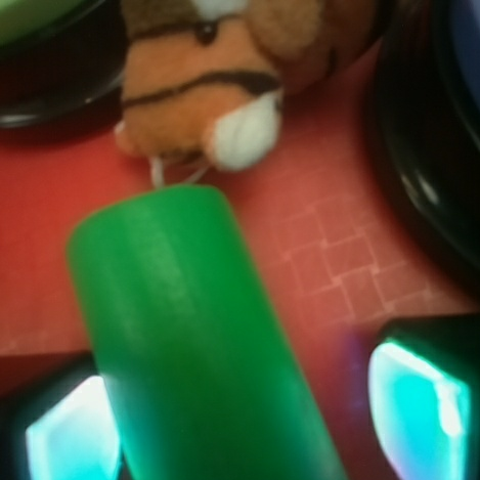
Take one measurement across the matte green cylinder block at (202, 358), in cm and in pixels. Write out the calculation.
Real size: about 2.7 cm
Opposite edges: (110, 395), (279, 328)
Apparent size = sqrt((279 - 110)^2 + (395 - 328)^2) = 182 px
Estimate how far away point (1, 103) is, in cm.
7.1
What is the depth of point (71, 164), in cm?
8.0
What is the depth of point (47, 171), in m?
0.08
